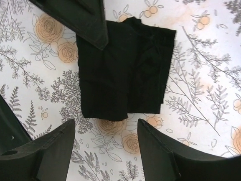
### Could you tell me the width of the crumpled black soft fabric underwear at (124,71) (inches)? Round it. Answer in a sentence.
To grasp the crumpled black soft fabric underwear at (124,71), the gripper must open about 4 inches.

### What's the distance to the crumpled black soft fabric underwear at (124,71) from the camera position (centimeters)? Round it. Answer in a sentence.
The distance from the camera to the crumpled black soft fabric underwear at (124,71) is 18 centimeters.

